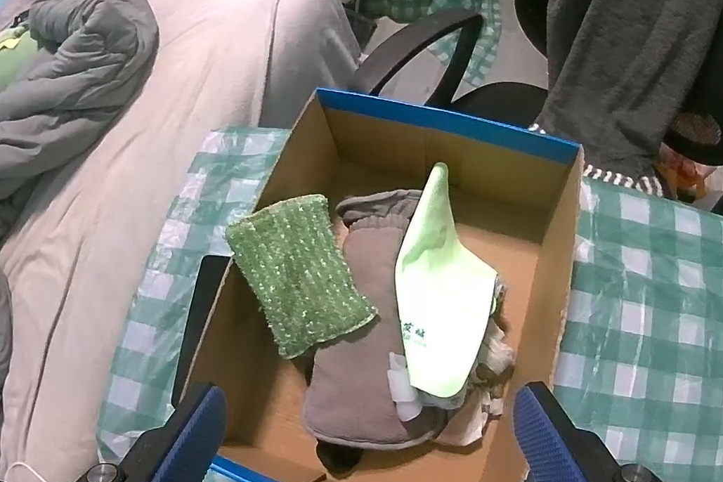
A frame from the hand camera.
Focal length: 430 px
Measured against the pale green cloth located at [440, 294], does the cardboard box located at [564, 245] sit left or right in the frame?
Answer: right
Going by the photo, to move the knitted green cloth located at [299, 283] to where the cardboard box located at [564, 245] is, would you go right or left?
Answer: right
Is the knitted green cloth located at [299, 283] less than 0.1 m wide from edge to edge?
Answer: yes
